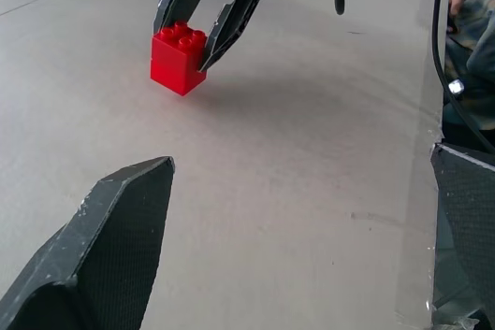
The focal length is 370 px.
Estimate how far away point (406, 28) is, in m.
0.46
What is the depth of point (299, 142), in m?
0.28
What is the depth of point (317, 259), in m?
0.21
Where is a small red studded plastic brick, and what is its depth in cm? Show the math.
Pixel: (177, 47)
Edges: (178, 21), (178, 93)
Span in the image = 93 - 21 = 72 px
Physical span ~ 5.0 cm
Depth = focal length * physical span / span in the image = 370 * 5.0 / 72 = 25.7 cm
